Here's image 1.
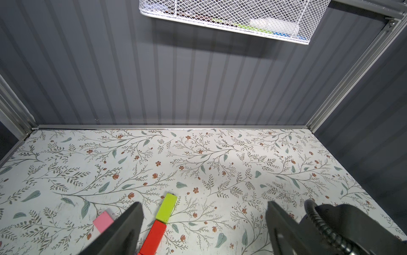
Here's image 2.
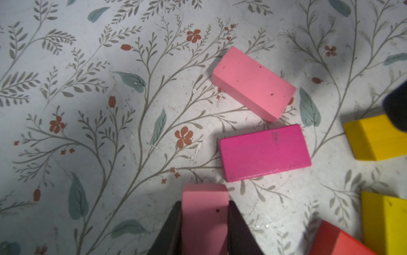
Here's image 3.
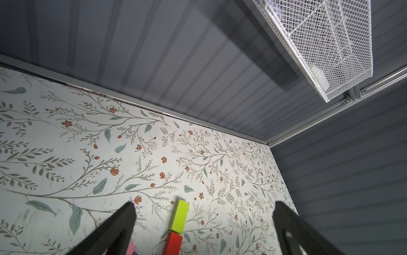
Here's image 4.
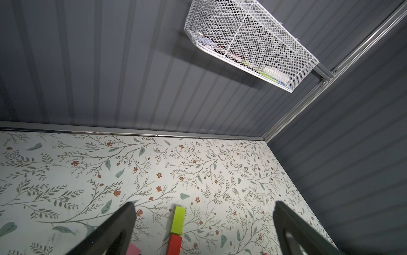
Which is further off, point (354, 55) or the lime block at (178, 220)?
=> point (354, 55)
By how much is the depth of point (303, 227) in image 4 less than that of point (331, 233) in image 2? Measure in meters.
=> 0.023 m
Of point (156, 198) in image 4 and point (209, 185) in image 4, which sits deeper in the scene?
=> point (209, 185) in image 4
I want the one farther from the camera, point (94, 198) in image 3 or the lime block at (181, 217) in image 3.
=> the lime block at (181, 217) in image 3
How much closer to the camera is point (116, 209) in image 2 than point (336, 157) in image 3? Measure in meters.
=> 0.583 m
